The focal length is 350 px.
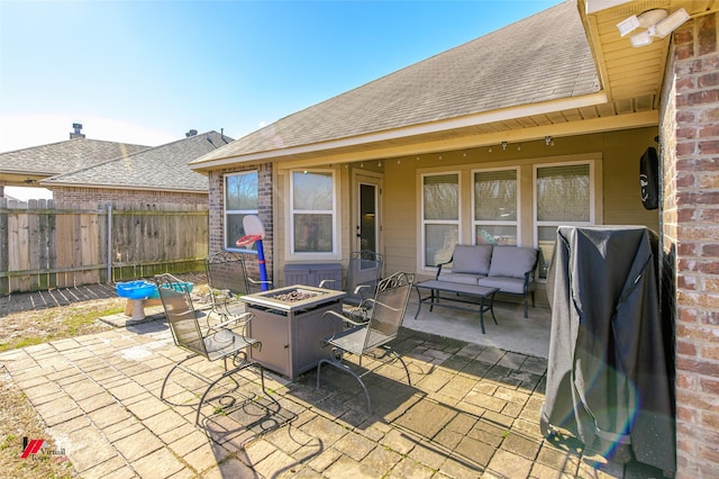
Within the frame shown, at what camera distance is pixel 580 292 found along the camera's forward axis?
6.89 feet

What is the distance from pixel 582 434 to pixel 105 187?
13289 mm

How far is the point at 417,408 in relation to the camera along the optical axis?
2783 millimetres

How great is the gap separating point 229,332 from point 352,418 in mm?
1481

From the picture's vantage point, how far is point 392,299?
2.96 meters

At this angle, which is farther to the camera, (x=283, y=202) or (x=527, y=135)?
(x=283, y=202)

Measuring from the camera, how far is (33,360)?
12.3 feet

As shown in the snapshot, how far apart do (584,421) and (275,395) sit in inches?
89.6

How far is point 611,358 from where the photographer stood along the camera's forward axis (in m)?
2.04

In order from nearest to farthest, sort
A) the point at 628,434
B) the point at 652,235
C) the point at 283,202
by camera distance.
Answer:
the point at 628,434 → the point at 652,235 → the point at 283,202

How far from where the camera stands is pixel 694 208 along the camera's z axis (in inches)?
71.2

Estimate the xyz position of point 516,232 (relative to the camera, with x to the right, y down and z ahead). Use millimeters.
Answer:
(2695, -126, 6035)

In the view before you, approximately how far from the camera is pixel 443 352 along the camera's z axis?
3.93 meters

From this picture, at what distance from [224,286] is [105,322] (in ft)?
5.67

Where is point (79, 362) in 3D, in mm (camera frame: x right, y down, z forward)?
(-2951, 1295, 3695)

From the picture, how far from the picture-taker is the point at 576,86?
3553 mm

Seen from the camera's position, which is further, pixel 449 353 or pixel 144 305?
pixel 144 305

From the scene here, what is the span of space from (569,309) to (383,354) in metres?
2.11

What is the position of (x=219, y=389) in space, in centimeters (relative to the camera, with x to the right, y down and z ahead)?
(-124, 133, 312)

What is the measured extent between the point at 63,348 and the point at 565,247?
528cm

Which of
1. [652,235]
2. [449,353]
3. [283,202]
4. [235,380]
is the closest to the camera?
[652,235]

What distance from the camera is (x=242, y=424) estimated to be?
102 inches
